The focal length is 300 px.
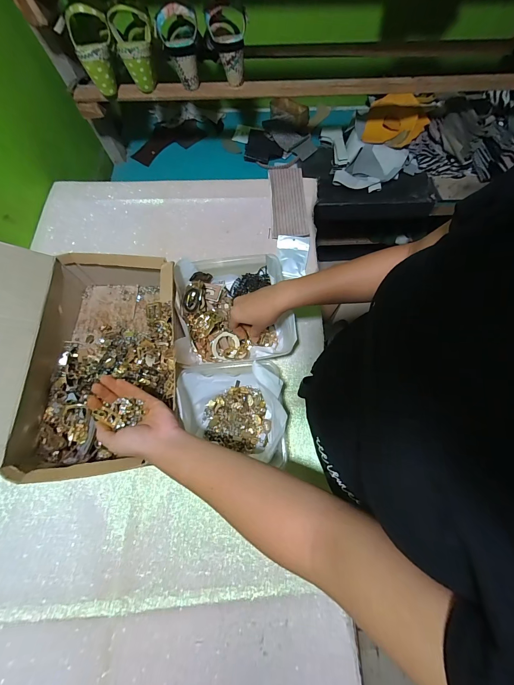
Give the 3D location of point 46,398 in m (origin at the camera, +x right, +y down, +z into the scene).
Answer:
(-0.337, 0.079, 0.526)

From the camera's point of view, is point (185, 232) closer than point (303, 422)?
No

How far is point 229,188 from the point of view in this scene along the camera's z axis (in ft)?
2.155

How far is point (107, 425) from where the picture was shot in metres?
0.426

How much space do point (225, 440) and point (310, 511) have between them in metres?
0.234

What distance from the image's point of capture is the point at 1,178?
1.858ft

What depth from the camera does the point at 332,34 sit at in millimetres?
784

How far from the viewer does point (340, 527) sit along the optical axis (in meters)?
0.279

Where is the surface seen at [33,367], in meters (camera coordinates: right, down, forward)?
(-0.347, 0.029, 0.504)

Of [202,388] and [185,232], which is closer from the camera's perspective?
[202,388]

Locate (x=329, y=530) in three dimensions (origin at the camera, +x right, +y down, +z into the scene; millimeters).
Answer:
(66, 159, 289)

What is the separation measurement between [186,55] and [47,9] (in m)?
0.256

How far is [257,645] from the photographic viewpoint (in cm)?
46.8

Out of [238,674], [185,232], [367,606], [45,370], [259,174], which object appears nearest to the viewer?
[367,606]

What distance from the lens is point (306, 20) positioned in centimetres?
71.4

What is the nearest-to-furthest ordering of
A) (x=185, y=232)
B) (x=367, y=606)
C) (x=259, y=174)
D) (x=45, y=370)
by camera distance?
(x=367, y=606) → (x=45, y=370) → (x=185, y=232) → (x=259, y=174)

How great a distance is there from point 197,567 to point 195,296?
41.1cm

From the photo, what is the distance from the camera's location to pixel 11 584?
0.507 metres

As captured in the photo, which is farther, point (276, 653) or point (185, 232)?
point (185, 232)

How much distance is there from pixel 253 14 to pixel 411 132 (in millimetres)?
541

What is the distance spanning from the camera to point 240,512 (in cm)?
33.9

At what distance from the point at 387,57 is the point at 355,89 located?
22.6 centimetres

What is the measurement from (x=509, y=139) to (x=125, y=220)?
1091 mm
